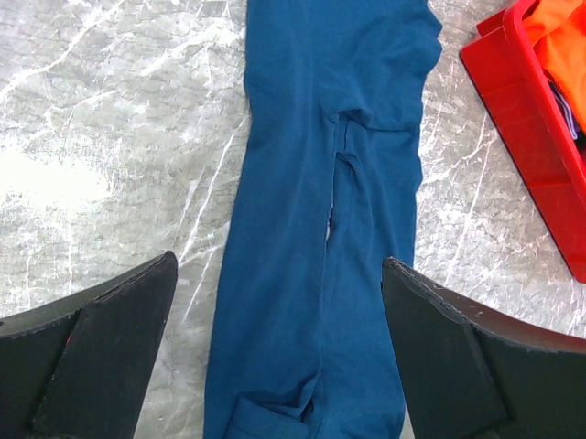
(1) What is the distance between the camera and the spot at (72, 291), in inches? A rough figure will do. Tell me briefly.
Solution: The camera is separated from the spot at (72, 291) by 9 inches.
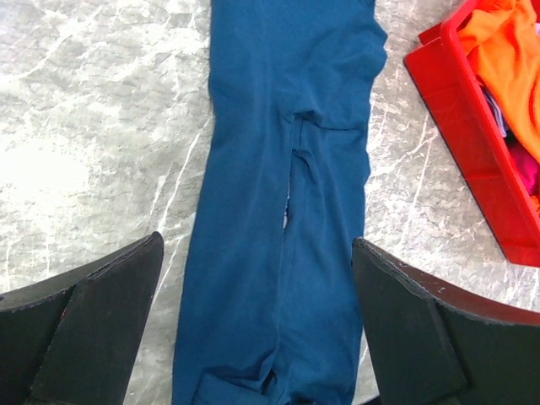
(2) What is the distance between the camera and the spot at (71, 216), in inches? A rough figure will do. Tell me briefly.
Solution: The camera is separated from the spot at (71, 216) by 10 inches.
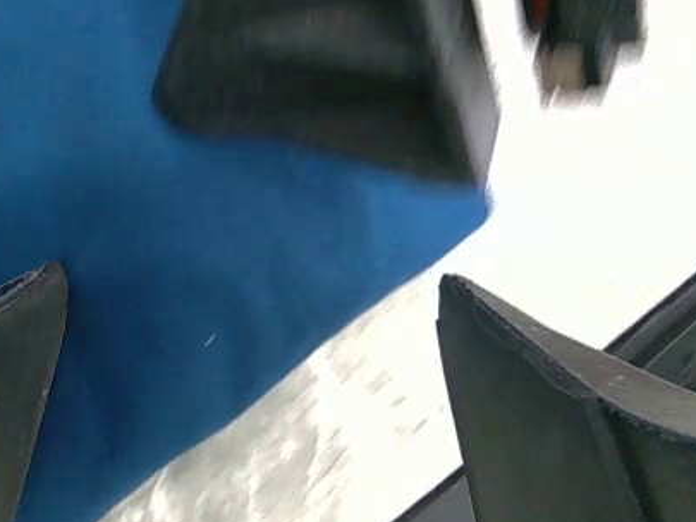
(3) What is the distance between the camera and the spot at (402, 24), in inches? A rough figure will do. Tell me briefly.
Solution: The camera is separated from the spot at (402, 24) by 4 inches.
